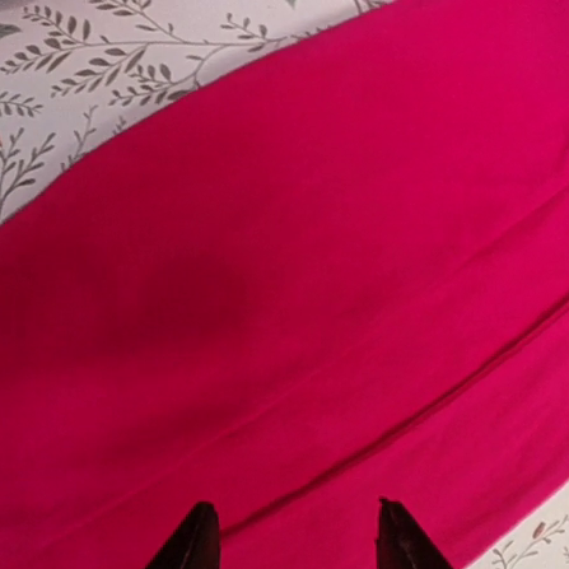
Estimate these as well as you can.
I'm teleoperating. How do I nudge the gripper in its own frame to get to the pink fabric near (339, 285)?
Move 0.015 m right, 0.022 m up and 0.086 m forward.
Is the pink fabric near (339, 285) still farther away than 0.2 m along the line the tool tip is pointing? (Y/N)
N
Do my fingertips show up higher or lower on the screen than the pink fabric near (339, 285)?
In the picture, the fingertips appear lower than the pink fabric near (339, 285).
